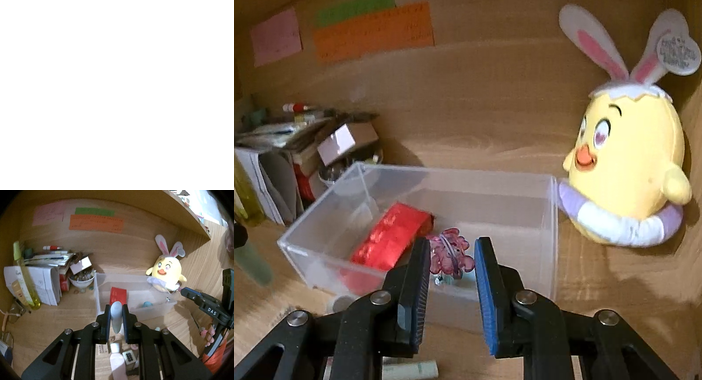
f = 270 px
Quick one: the pink hair clip at column 448, row 254 or the spot at column 668, row 156, which is farther out from the camera? Format: JSON
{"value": "spot at column 668, row 156"}
How far is the spot at column 651, row 183 from where the picture was taken? In centimeters, please. Format: JSON
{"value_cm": 20.6}
The spot at column 430, row 63 is how far from the camera? In centimeters, please. Format: JSON
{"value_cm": 34.9}
Of the spot at column 251, row 74 and the spot at column 530, row 211, which has the smaller depth? Format: JSON
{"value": "spot at column 530, row 211"}
Tell me the distance between the spot at column 668, row 156 and the pink hair clip at column 448, row 254. In centimeters, please. Format: JSON
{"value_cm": 21.0}
In this photo, does the spot at column 405, row 252 lie less than 20 cm from the point the shot was taken from? Format: JSON
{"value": false}
How far does the camera sit from the spot at column 582, row 169? In centimeters, please. Format: JSON
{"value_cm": 26.6}
